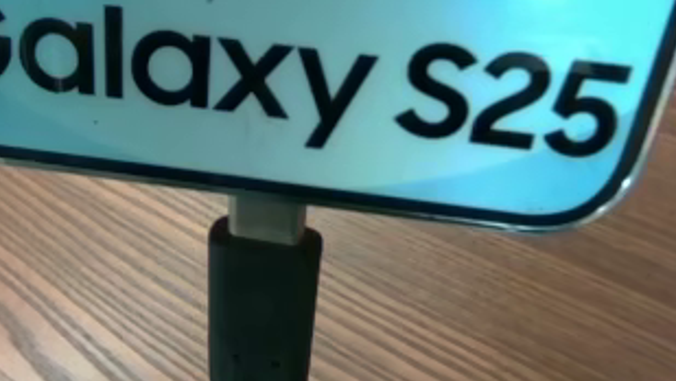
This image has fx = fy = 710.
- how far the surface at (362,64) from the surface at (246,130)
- 0.5 inches
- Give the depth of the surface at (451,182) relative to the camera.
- 2.7 inches
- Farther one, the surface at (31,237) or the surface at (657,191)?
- the surface at (31,237)
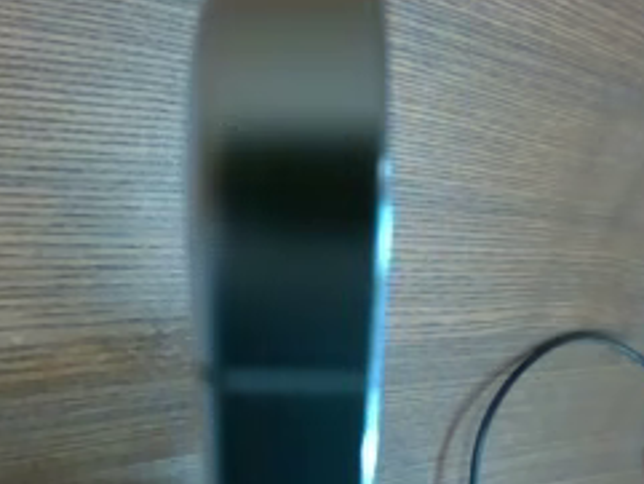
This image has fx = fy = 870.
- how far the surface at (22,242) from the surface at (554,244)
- 9.6 inches
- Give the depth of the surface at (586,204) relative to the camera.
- 15.4 inches
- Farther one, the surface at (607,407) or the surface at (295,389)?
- the surface at (607,407)
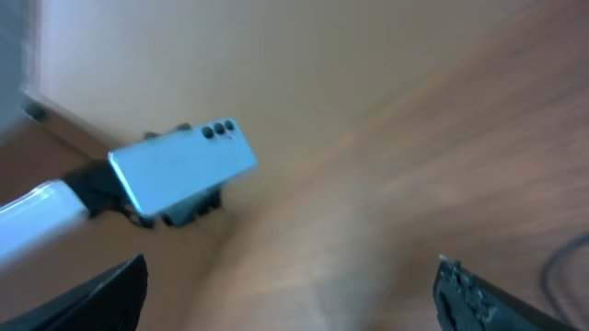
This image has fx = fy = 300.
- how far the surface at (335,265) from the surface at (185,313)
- 25.6 inches
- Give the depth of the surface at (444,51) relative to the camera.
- 20.9 inches
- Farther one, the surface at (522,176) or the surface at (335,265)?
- the surface at (335,265)
